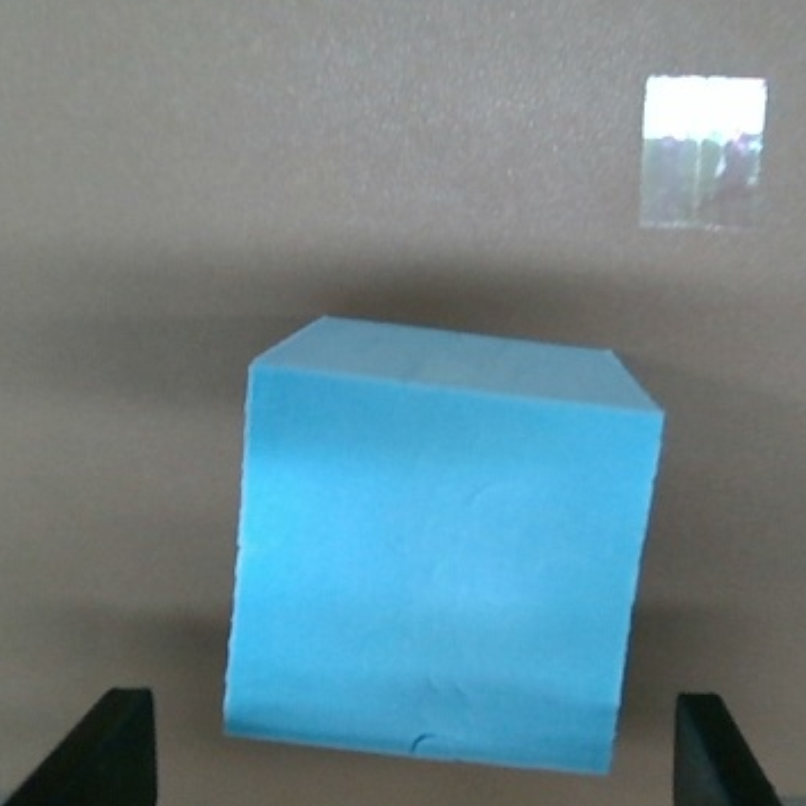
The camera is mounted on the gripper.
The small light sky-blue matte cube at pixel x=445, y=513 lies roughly 5.5 centimetres from the fingertips.
